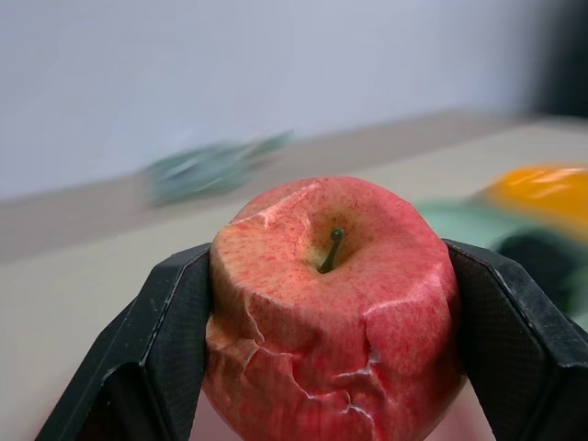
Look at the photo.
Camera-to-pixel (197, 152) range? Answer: 22.3 inches
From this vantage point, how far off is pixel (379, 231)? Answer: 3.6 inches
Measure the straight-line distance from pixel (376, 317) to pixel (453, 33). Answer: 37.5 inches
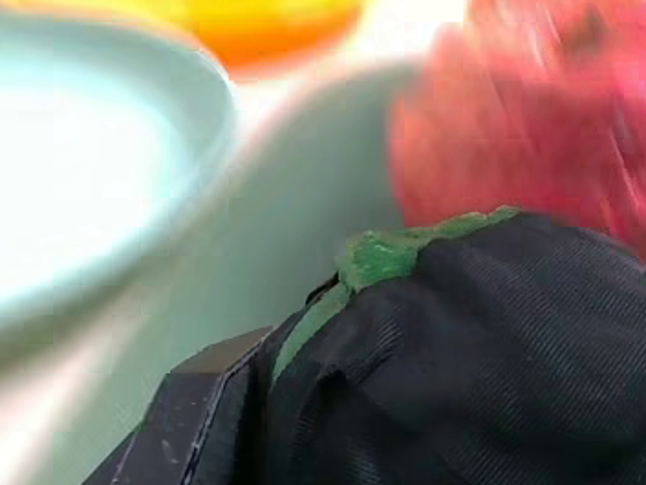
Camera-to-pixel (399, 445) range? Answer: 2.6 inches
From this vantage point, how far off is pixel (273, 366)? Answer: 3.3 inches
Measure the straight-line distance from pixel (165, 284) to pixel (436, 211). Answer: 3.0 inches
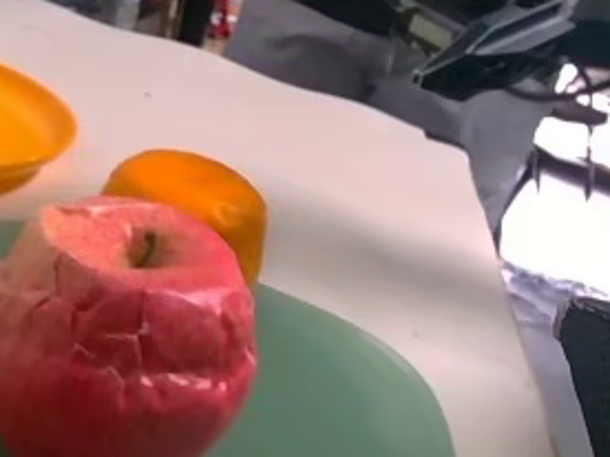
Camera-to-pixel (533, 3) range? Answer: 14.7 inches
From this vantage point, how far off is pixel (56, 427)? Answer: 7.9 inches
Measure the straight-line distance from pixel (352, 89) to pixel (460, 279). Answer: 19.3 inches
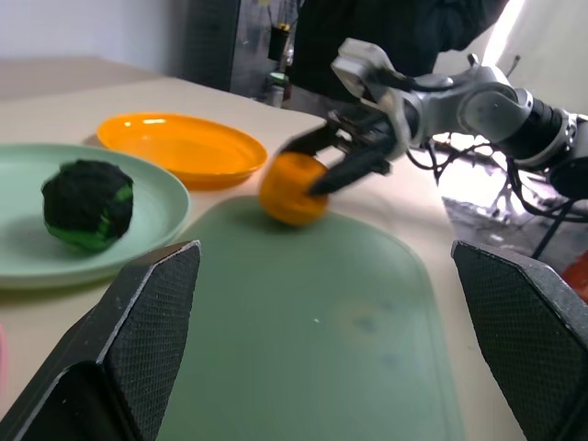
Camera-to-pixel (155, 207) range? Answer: 12.2 inches
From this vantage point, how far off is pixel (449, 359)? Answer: 9.4 inches
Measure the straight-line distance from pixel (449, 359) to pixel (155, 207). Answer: 10.1 inches
